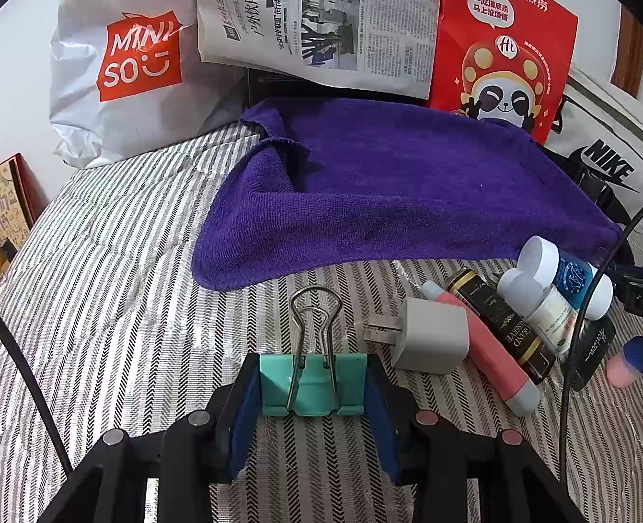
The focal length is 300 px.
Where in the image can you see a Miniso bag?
(126, 65)

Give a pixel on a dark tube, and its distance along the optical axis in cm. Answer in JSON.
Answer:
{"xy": [504, 324], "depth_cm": 13.1}

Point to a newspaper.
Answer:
[317,17]

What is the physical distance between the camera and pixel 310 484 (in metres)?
0.087

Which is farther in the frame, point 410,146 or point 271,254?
point 410,146

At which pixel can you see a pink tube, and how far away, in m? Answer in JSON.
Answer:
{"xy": [485, 348], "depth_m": 0.119}

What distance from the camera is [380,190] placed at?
0.700ft

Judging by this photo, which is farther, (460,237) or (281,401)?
(460,237)

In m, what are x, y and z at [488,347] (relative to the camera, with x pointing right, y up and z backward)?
(0.080, -0.039, -0.119)

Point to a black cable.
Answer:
(570, 366)

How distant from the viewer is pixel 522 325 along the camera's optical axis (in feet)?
0.428

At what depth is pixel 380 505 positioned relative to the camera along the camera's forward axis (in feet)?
0.265

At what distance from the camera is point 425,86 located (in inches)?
11.33

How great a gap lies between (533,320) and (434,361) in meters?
0.071

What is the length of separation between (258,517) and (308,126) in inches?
12.07

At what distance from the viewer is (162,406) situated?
10.2 cm

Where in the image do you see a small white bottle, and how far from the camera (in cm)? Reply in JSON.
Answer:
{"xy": [540, 305], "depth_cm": 12.5}

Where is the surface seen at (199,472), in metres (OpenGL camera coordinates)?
(-0.028, -0.048, -0.050)

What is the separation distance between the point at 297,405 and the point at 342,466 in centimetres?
3.1

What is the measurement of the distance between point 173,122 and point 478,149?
13.51 inches

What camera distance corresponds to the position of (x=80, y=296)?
13.8 cm

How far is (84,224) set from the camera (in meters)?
0.187

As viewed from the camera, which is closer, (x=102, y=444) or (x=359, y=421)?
(x=102, y=444)
